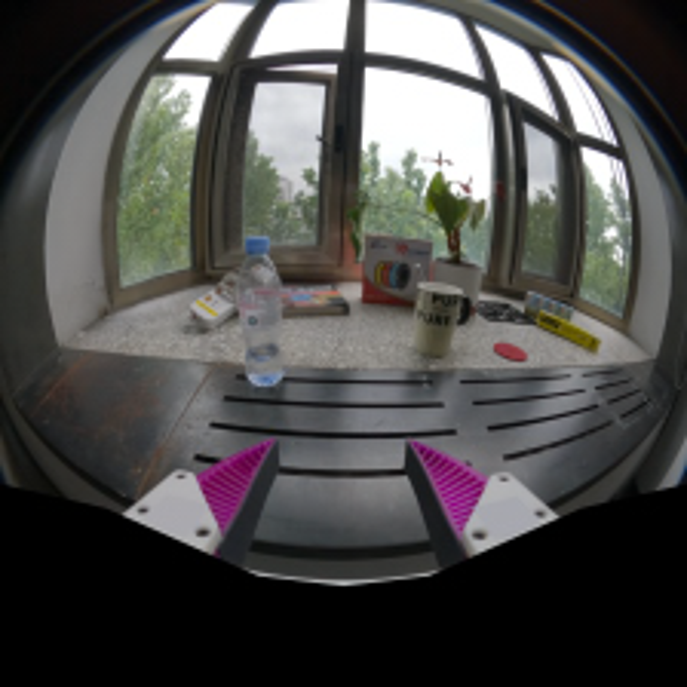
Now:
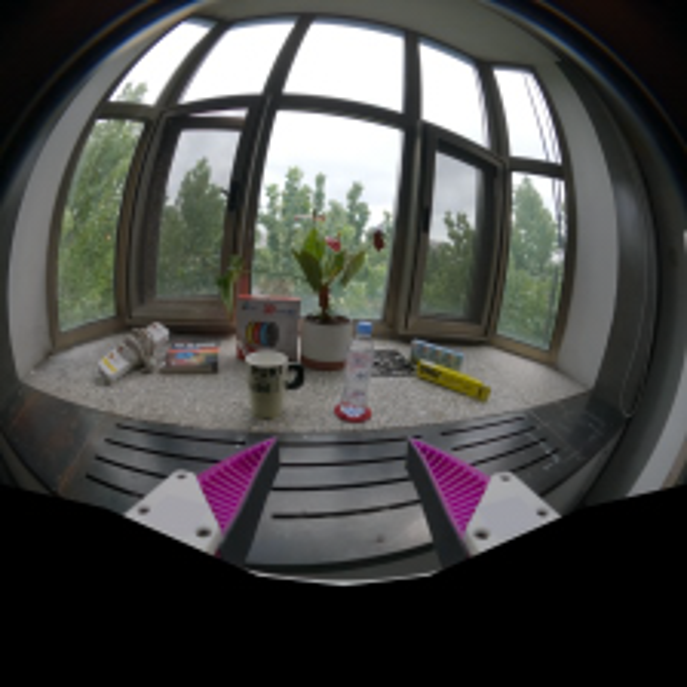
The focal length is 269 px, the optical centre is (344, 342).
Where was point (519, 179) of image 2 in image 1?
[587, 154]
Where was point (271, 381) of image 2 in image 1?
[451, 312]
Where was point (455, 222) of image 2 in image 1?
[540, 189]
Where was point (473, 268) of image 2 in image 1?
[560, 232]
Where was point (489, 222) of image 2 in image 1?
[569, 191]
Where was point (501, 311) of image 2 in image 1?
[582, 276]
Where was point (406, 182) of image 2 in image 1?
[499, 144]
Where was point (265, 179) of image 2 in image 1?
[365, 128]
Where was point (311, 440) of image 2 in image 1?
[493, 376]
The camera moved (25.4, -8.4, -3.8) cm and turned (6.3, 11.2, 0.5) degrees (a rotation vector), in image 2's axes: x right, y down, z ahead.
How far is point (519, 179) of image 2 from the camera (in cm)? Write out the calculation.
Same point in image 1: (587, 154)
Lens distortion: too large to triangulate
Depth ≈ 108.9 cm
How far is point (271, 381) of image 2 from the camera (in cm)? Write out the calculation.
Same point in image 1: (451, 312)
Lens distortion: too large to triangulate
Depth ≈ 53.9 cm
